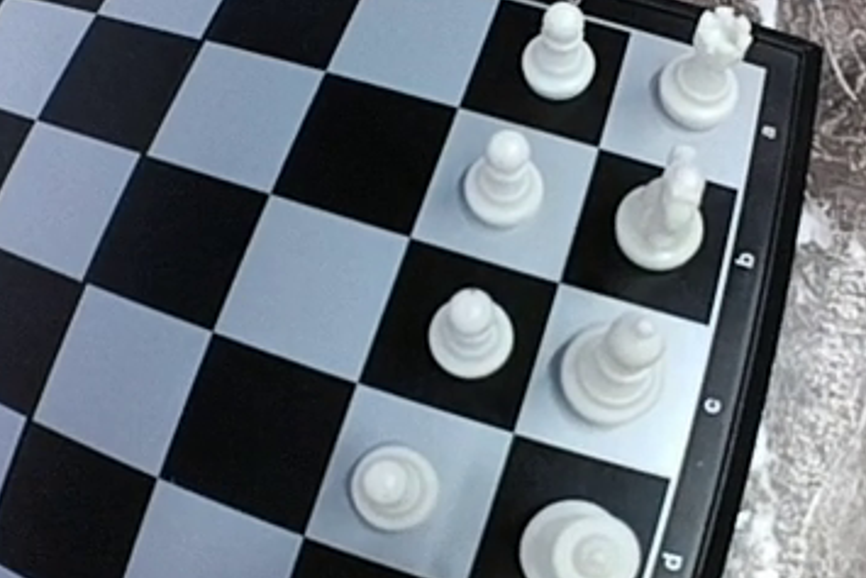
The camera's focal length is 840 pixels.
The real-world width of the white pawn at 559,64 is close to 15 mm.
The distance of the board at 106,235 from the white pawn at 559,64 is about 105 mm.
